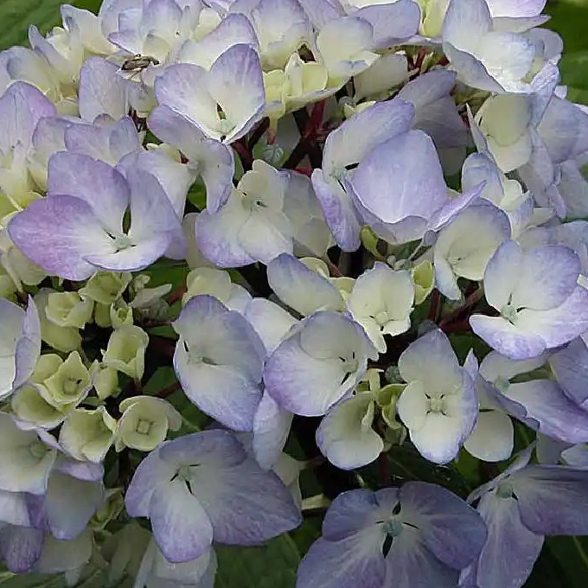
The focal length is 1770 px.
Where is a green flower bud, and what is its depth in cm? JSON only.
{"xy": [145, 422], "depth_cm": 32.1}
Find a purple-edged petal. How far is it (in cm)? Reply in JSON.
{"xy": [220, 362], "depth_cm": 31.7}
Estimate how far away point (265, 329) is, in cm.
31.5
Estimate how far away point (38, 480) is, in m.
0.317
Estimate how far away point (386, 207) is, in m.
0.321
